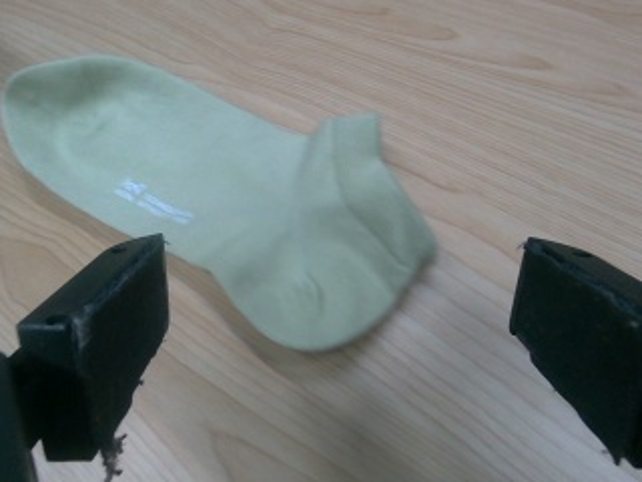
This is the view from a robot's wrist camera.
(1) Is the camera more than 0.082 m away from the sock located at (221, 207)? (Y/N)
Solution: Y
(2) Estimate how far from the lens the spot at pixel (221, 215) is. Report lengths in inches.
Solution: 7.0 in
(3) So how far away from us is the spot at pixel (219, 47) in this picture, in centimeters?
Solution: 24.0 cm
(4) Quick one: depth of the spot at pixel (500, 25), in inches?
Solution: 9.4 in
